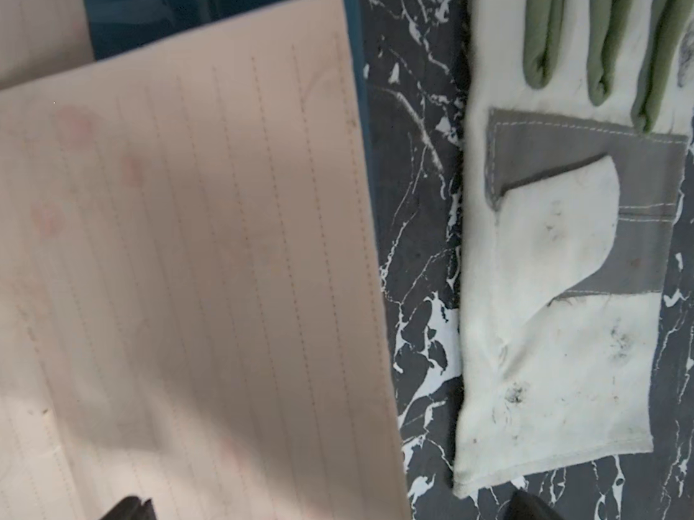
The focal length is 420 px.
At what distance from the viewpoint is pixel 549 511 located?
89 mm

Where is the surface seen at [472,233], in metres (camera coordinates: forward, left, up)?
(0.173, -0.051, 0.010)

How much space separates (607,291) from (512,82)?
0.371 ft

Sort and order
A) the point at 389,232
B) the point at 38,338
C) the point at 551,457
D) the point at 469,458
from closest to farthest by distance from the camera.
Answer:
the point at 38,338 → the point at 389,232 → the point at 469,458 → the point at 551,457

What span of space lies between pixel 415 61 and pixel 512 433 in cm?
16.3

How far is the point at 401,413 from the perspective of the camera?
0.582ft

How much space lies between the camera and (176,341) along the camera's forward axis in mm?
97

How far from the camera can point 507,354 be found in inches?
7.45

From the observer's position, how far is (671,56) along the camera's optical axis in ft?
0.66

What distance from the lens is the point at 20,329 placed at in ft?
0.34

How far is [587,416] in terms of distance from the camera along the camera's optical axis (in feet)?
0.73

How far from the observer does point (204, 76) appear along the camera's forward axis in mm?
82

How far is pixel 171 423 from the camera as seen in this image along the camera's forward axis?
103mm

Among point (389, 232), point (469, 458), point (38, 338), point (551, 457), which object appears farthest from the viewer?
point (551, 457)

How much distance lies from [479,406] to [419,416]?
29 mm

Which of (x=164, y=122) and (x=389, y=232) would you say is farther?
(x=389, y=232)

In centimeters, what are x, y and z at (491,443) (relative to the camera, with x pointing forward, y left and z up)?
(19.6, -6.8, -8.1)

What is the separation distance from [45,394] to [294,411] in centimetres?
7.1

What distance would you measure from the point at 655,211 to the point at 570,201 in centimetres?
7.1

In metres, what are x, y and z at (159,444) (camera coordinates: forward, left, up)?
(0.105, 0.049, -0.045)

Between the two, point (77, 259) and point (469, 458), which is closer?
point (77, 259)

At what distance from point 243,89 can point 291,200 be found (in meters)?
0.02

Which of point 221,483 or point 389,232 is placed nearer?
point 221,483
